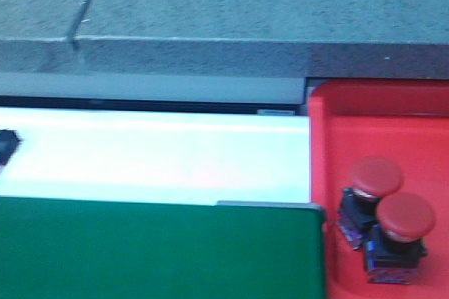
Would cropping away the left half of the photo leave the red button at column 376, row 175 in it? -> yes
Suppose another picture is butted against this photo's right edge. Is the red button at column 376, row 175 nearer that shared border than the opposite edge? -> yes
